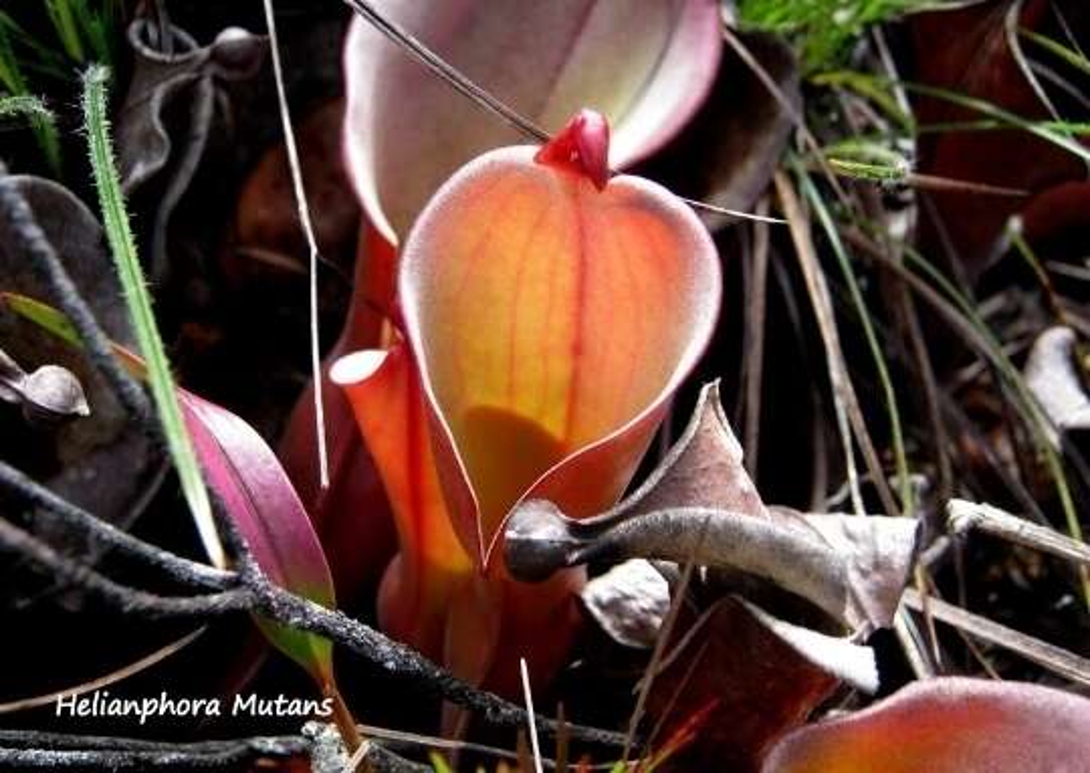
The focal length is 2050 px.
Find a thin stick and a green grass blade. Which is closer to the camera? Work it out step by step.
Thin stick: at (834, 350), depth ≈ 39.5 cm
Green grass blade: at (144, 307), depth ≈ 27.4 cm
Comparison: 27.4 < 39.5
Answer: green grass blade
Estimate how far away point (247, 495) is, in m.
0.31
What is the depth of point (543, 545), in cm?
29.0
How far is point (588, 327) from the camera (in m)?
0.33
